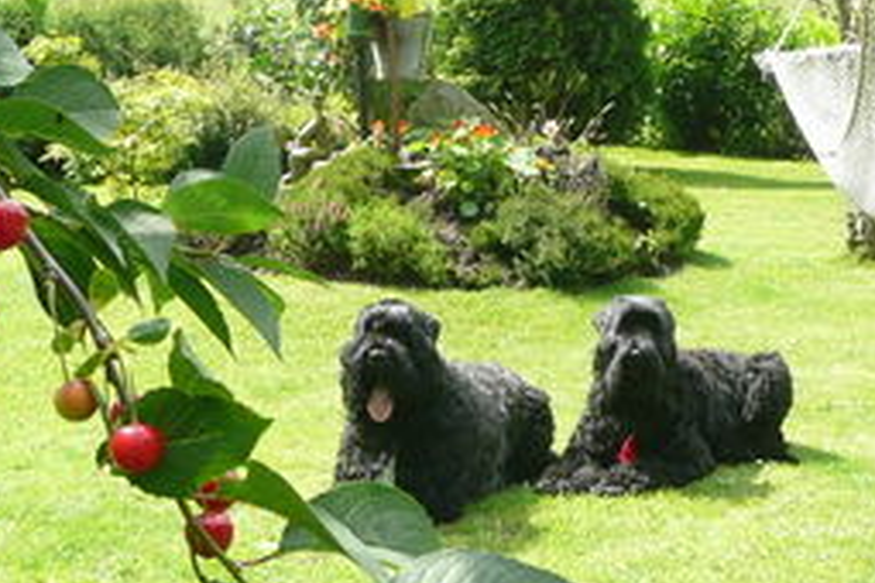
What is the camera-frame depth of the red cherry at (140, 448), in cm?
55.8
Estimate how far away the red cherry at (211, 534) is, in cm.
64.3
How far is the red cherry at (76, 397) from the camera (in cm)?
60.4
